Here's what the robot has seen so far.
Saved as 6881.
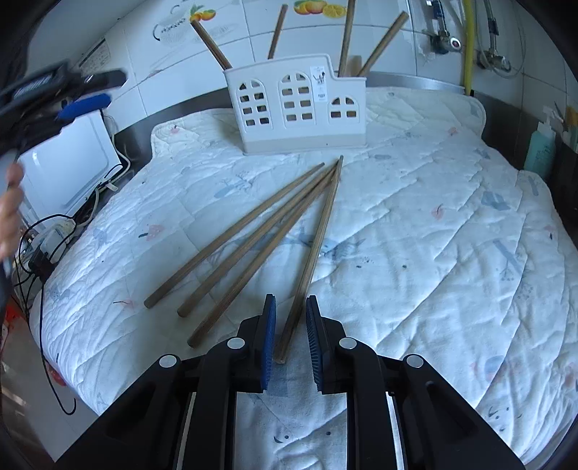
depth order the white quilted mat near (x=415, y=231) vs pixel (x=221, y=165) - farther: pixel (x=221, y=165)
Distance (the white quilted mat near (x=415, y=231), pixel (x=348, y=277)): 2.9 inches
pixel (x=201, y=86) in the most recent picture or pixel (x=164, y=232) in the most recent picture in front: pixel (x=164, y=232) in the most recent picture
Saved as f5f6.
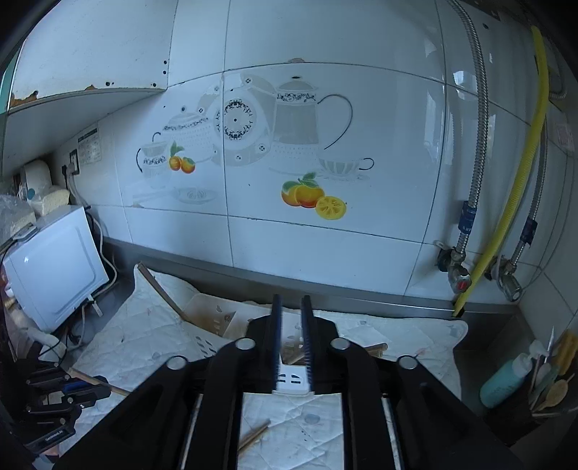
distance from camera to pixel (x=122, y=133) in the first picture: 18.4 inches
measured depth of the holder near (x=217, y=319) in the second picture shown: 12.4 inches
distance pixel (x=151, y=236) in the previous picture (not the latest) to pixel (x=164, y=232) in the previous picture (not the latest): 0.7 inches
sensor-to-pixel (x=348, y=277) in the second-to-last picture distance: 5.6 inches
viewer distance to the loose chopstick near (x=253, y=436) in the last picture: 9.2 inches
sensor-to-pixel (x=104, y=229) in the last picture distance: 20.7 inches
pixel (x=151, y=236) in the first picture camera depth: 8.3 inches
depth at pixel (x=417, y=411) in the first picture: 1.6 inches
